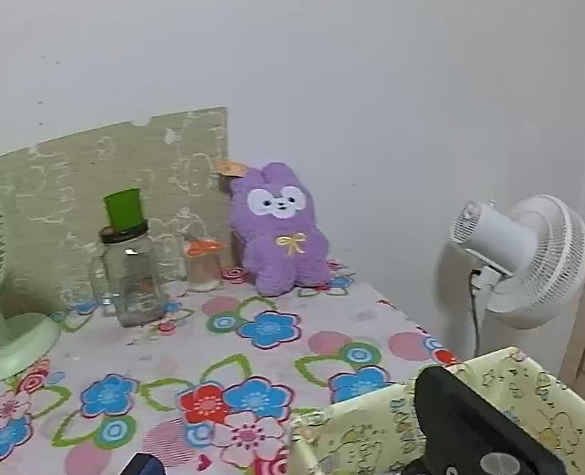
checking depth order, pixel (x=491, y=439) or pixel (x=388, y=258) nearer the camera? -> pixel (x=491, y=439)
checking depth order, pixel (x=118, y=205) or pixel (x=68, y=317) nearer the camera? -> pixel (x=118, y=205)
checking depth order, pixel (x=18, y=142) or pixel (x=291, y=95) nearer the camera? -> pixel (x=18, y=142)
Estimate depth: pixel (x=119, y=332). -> 55.8 centimeters
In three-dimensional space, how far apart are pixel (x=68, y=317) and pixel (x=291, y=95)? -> 52.1 centimeters
